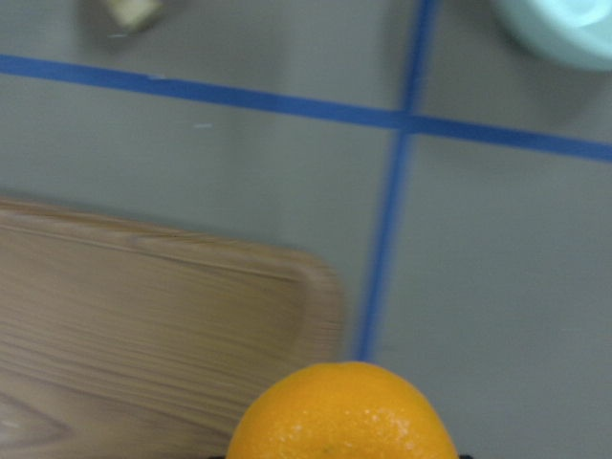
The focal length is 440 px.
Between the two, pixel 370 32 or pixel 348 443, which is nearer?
pixel 348 443

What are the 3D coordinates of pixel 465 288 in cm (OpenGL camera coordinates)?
(9.4, -3.4, -26.1)

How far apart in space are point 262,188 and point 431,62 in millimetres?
122

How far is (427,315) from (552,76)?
6.24 inches

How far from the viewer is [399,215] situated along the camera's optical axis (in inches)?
10.19

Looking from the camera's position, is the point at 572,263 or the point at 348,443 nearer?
the point at 348,443

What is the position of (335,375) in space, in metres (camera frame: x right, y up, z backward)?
(0.009, -0.043, -0.132)

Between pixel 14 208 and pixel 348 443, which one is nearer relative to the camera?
pixel 348 443

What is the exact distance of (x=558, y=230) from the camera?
26.4cm

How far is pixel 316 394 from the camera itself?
126mm

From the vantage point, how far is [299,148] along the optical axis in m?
0.255

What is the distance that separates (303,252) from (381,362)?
79 millimetres

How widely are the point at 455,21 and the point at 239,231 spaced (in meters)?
0.173

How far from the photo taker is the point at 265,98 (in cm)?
25.4

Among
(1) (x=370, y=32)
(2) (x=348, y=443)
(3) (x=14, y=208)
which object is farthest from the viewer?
(1) (x=370, y=32)

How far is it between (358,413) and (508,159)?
19.7 cm

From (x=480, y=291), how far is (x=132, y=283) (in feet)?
0.645

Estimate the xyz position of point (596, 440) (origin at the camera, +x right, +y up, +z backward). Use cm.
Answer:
(17.1, -12.3, -25.9)

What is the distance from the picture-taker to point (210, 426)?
0.241 m

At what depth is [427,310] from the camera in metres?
0.260

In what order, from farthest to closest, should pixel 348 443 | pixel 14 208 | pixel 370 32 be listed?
1. pixel 370 32
2. pixel 14 208
3. pixel 348 443

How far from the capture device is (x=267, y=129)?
25.4cm

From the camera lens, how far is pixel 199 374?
24.0cm
